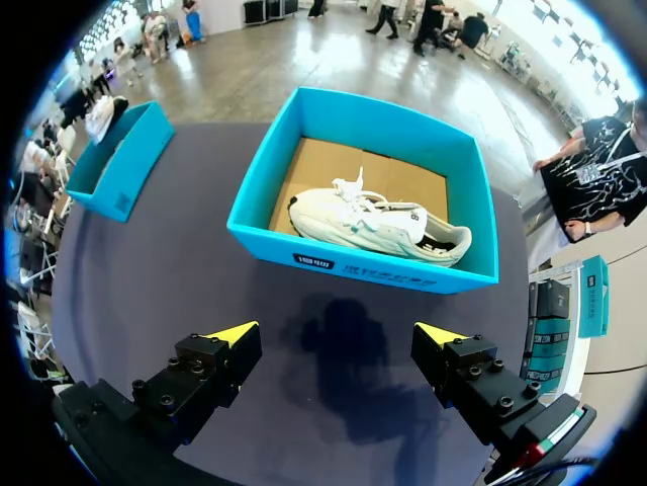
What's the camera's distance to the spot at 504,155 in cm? 176.3 centimeters
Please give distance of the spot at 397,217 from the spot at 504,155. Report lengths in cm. 263.4 centimeters
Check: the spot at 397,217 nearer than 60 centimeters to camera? yes
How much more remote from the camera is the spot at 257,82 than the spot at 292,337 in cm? 130.0 centimeters
